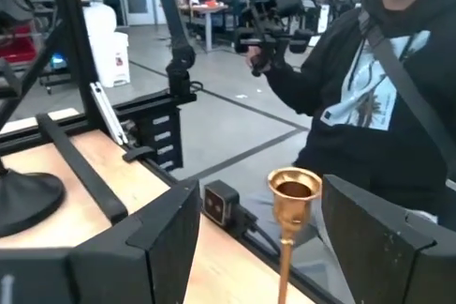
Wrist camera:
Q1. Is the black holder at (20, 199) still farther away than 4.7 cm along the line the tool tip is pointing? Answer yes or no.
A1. Yes.

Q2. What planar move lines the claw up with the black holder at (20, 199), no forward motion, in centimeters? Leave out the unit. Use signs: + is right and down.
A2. -16.0, 5.6

